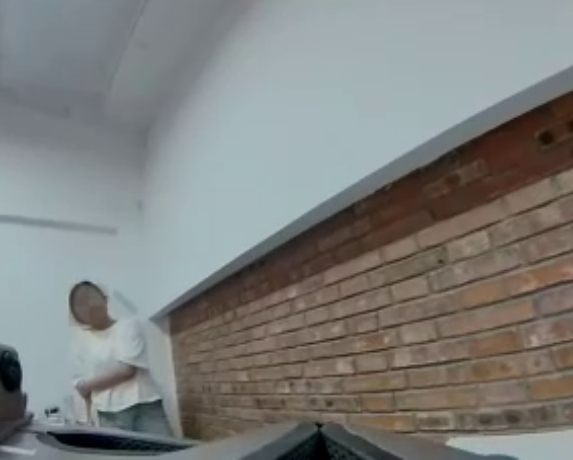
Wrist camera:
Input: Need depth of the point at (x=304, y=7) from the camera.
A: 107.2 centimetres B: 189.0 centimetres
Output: A: 107.2 centimetres
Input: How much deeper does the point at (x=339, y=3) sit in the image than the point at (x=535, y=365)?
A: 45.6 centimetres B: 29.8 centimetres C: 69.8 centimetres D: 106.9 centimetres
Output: A: 45.6 centimetres
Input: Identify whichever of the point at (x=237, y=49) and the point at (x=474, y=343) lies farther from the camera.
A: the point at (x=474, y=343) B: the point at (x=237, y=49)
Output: B: the point at (x=237, y=49)
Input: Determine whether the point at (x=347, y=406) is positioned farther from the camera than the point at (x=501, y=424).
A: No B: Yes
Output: B: Yes
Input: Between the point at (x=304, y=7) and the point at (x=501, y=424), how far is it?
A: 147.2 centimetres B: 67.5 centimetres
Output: A: 147.2 centimetres
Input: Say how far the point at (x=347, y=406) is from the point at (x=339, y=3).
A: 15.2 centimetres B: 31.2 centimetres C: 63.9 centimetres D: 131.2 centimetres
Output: D: 131.2 centimetres
